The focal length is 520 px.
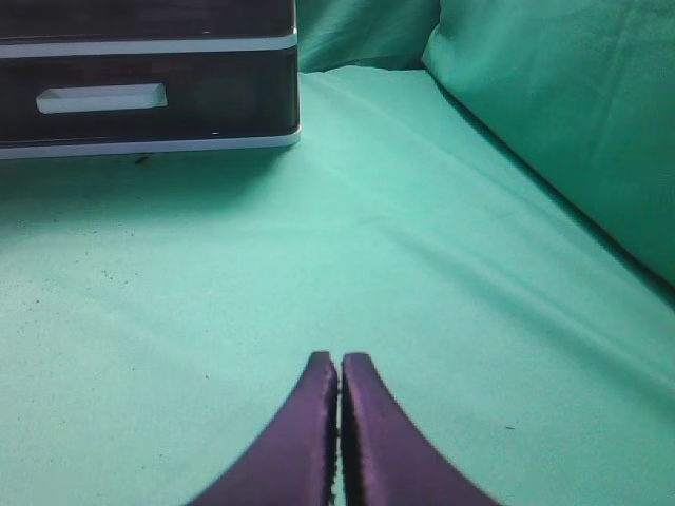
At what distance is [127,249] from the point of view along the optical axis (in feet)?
1.189

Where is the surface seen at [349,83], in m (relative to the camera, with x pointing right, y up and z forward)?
(0.012, 0.178, 0.615)

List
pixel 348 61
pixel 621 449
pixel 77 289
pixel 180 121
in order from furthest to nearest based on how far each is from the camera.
1. pixel 348 61
2. pixel 180 121
3. pixel 77 289
4. pixel 621 449

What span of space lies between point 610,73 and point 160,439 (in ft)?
1.082

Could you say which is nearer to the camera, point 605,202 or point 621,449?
point 621,449

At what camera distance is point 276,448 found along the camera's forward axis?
0.075 m

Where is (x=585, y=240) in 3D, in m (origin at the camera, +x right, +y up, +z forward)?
(0.174, -0.005, 0.368)

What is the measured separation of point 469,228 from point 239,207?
177 millimetres

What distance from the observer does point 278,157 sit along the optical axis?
471 millimetres

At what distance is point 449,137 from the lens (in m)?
0.505

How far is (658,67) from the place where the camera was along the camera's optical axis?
0.938 ft

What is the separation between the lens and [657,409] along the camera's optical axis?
0.255 metres

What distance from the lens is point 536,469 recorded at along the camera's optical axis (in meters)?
0.233

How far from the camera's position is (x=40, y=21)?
1.266 ft

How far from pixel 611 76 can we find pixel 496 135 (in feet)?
0.598

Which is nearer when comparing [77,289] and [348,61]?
[77,289]

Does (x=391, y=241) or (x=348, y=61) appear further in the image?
(x=348, y=61)

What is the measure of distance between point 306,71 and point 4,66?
357 millimetres

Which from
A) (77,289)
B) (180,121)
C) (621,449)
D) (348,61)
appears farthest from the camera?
(348,61)

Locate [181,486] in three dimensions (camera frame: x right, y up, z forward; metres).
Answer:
(-0.069, -0.110, 0.227)

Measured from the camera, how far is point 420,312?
312mm

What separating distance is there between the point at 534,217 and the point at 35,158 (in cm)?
42.7

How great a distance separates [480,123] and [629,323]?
0.916 ft
